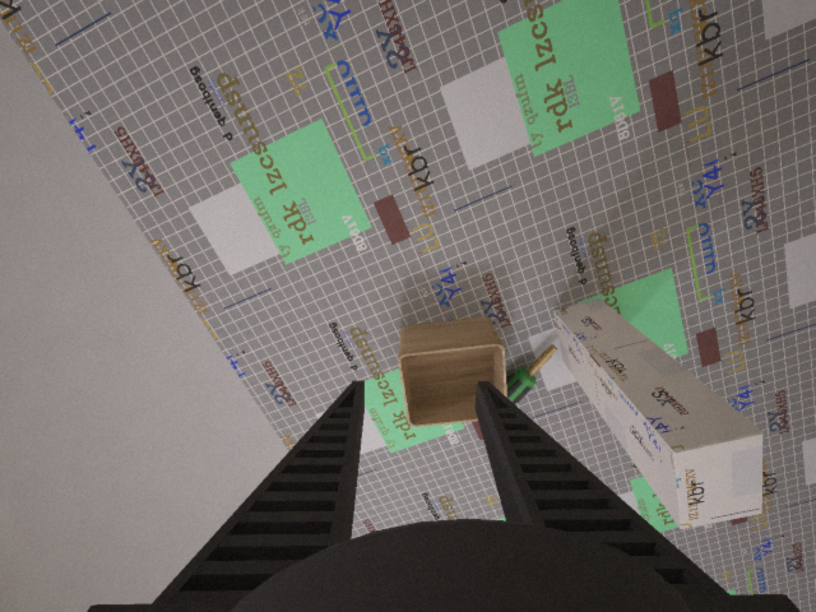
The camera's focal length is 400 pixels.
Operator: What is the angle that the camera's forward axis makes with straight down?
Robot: 22°
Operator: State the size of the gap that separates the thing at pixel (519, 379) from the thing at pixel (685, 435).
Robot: 0.006m
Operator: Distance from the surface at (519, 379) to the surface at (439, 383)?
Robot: 0.092m
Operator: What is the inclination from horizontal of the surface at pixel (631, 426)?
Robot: 90°
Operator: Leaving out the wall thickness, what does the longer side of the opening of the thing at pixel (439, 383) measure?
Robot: 0.099m
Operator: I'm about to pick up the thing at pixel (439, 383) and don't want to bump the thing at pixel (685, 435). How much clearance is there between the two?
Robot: 0.068m
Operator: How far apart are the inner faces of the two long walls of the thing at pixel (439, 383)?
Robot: 0.082m
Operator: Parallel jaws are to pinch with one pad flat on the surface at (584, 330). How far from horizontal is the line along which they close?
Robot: 0°
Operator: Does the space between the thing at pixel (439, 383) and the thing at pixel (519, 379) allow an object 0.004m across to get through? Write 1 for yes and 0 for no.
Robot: 1
